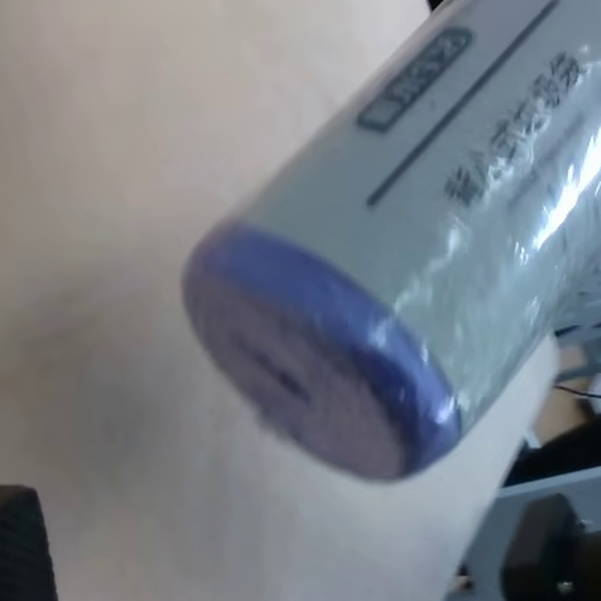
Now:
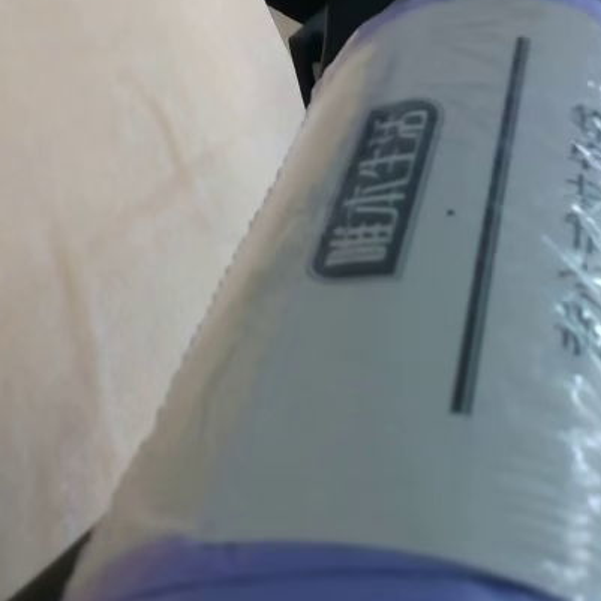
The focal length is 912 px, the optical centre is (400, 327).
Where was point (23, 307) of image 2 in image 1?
hidden
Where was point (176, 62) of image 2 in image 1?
[348, 67]
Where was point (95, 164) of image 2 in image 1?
[277, 144]
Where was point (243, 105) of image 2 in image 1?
hidden
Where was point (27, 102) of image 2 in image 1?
[227, 87]
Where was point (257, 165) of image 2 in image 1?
hidden
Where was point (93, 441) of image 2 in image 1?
hidden
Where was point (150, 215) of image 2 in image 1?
hidden
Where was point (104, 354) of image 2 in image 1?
hidden
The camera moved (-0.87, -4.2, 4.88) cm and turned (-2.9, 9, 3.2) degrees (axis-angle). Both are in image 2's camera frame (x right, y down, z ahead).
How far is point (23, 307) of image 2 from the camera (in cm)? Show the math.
Same point in image 1: hidden, so can't triangulate
Depth by eye ≈ 35.3 cm
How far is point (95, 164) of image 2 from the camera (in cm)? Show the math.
Same point in image 1: (277, 144)
Lens distortion: small
With the camera's turn undone = (277, 144) rotated by (2.9, -9, -3.2) degrees = (112, 100)
Parallax in y = 100 - 164 = -64 px
Pixels from centre = 100 - 327 = -227 px
Depth = (focal length · move down - pixels from centre · move ahead) / parallax = (912 · (-4.2) - (-227) · 4.88) / (-64) = (-3830.4 - (-1107.76)) / (-64) = -2722.64 / (-64) = 42.5 cm
